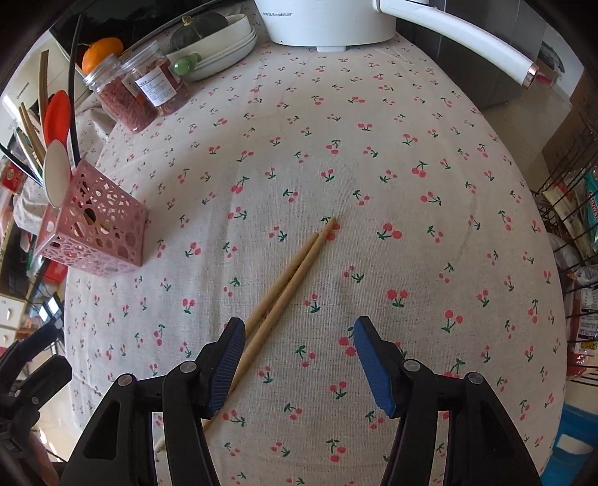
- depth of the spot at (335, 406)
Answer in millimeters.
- Seen from the camera, the spot at (335, 406) lies at a depth of 123 millimeters.
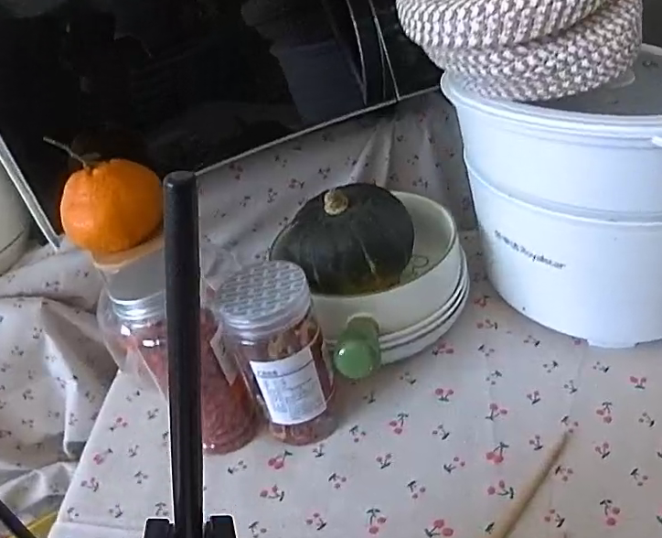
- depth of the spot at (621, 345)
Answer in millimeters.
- Seen from the camera, the spot at (621, 345) lies at a depth of 391 millimeters.
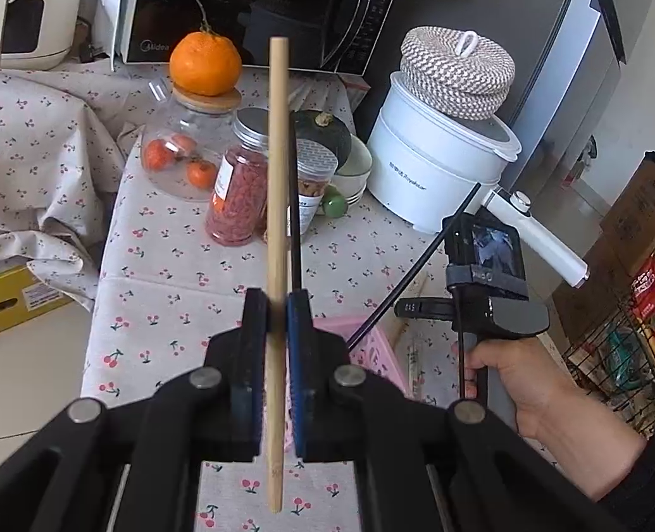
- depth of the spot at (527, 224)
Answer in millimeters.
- Seen from the camera, the spot at (527, 224) lies at a depth of 532 millimeters.
